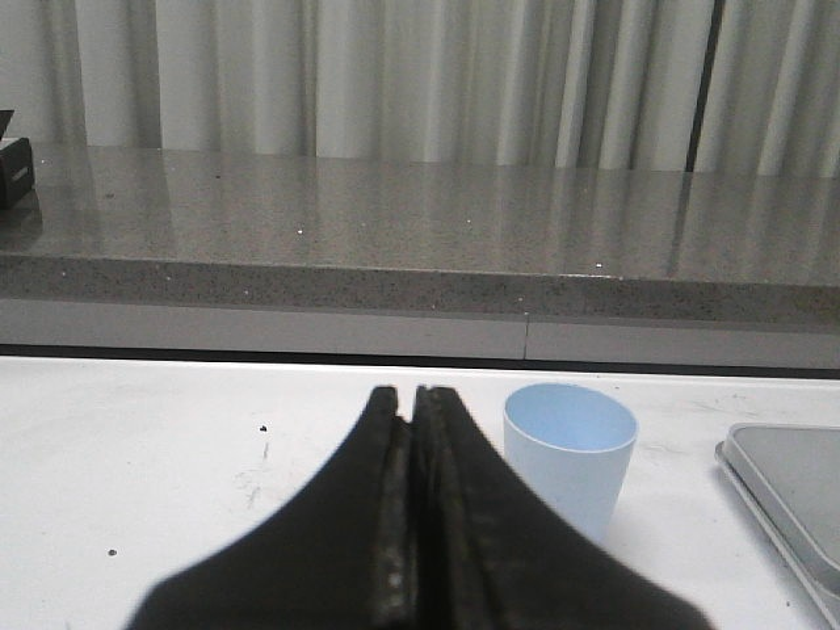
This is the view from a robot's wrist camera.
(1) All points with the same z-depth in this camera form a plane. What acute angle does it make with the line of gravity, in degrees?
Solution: 22
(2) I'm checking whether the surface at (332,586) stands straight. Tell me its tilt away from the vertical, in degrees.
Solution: 72
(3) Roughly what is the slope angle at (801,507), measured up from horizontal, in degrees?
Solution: 3
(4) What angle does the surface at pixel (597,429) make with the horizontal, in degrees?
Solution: 81
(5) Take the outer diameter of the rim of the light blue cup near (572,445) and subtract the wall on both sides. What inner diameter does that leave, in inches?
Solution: 2.8
